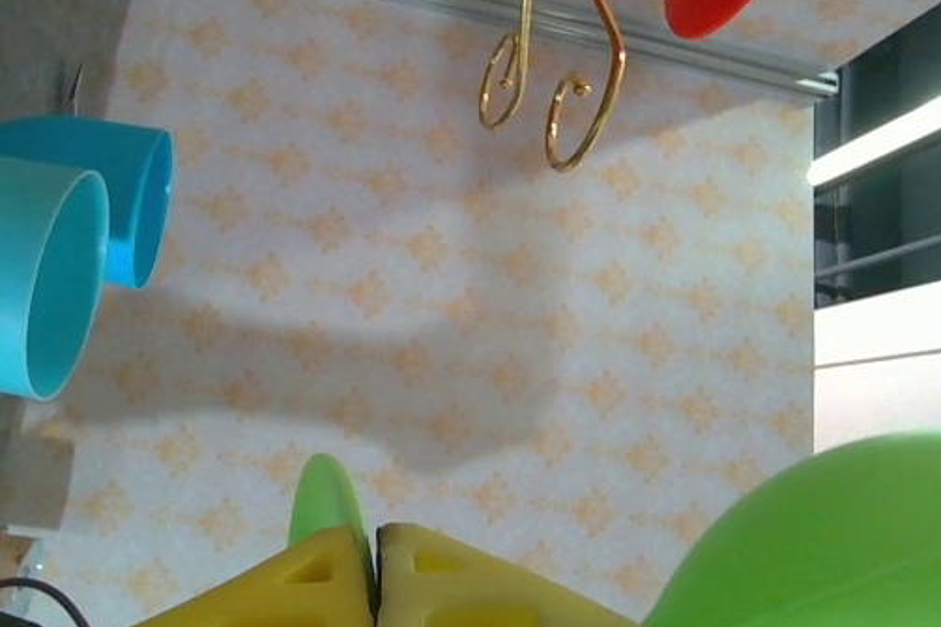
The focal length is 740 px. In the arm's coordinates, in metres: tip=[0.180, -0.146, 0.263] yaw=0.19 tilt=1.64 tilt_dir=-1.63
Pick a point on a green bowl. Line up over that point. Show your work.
Green bowl: pixel (857, 590)
Where the gripper would land: (389, 562)
Gap right in the image ≈ -0.010 m (measured in the arm's xy plane; from this camera angle, the point appears right of the landing spot)
Gap up in the image ≈ -0.010 m
Image right, in the arm's axes = (cos(yaw), sin(yaw)) = (cos(0.19), sin(0.19)) = (0.982, 0.189)
Image up, in the arm's axes = (-sin(yaw), cos(yaw)) = (-0.189, 0.982)
Move = gap right · image right + gap up · image up = -0.010 · (0.982, 0.189) + (-0.010) · (-0.189, 0.982) = (-0.008, -0.012) m
New position = tip + move = (0.180, -0.146) + (-0.008, -0.012) = (0.172, -0.158) m
Distance to move = √((-0.008)² + (-0.012)²) = 0.014 m
Already lined up (within 0.02 m)? 0.014 < 0.02, so yes
